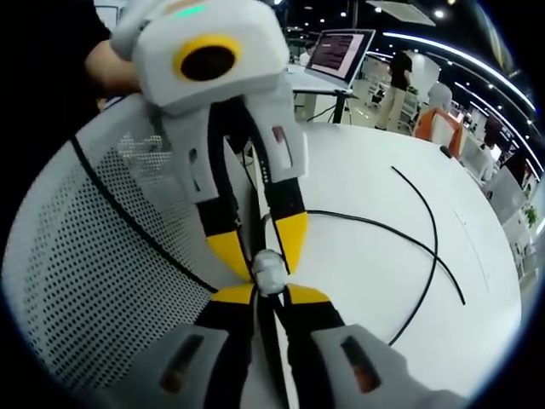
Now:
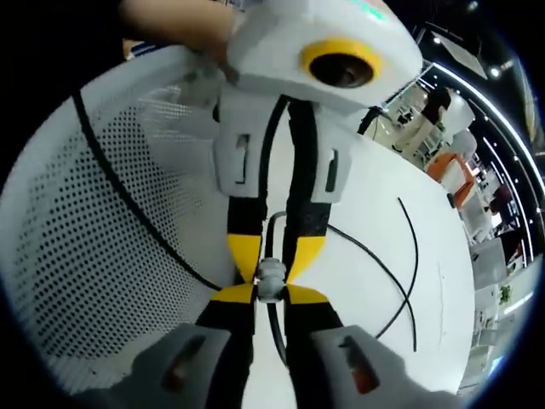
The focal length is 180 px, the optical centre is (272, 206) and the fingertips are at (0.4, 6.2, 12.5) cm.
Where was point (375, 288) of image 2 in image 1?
[399, 256]
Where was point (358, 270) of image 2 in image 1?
[375, 244]
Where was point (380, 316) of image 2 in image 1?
[414, 281]
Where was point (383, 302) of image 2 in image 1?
[412, 267]
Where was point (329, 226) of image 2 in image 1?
[327, 212]
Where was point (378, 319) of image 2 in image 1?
[413, 285]
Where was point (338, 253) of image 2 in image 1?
[348, 235]
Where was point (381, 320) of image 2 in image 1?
[417, 285]
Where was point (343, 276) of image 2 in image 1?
[360, 254]
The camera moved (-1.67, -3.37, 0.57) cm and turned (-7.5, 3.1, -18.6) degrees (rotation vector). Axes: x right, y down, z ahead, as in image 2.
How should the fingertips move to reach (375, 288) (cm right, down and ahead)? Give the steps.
Match in image 1: (399, 256)
Lens distortion: large, but it has little effect on this depth
Corrected for the turn = (399, 256) rotated by (7.5, -3.1, 18.6) degrees = (363, 264)
Disparity in y = 264 - 288 = -24 px
Pixels from centre = 264 - 206 = 58 px
Depth = (focal length * move down - pixels from centre * move ahead) / disparity = (180 * (-3.37) - 58 * 0.57) / (-24) = (-606.6 - 33.06) / (-24) = -639.66 / (-24) = 26.7 cm
Right of the camera ~ 19.0 cm
Down from the camera ~ 15.1 cm
From the fingertips = (right, down, depth) - fingertips = (19.0, 15.1, 26.7) - (0.4, 6.2, 12.5) = (18.6, 8.9, 14.2) cm
Between the fingers? no
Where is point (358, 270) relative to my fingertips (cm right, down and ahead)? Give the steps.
Match in image 1: (375, 244)
Lens distortion: large, but it has little effect on this depth
Corrected for the turn = (375, 244) rotated by (7.5, -3.1, 18.6) degrees = (347, 247)
Disparity in y = 247 - 270 = -23 px
Pixels from centre = 247 - 206 = 41 px
Depth = (focal length * move down - pixels from centre * move ahead) / disparity = (180 * (-3.37) - 41 * 0.57) / (-23) = (-606.6 - 23.37) / (-23) = -629.97 / (-23) = 27.4 cm
Right of the camera ~ 15.1 cm
Down from the camera ~ 11.1 cm
From the fingertips = (right, down, depth) - fingertips = (15.1, 11.1, 27.4) - (0.4, 6.2, 12.5) = (14.7, 4.9, 14.9) cm
Between the fingers? no
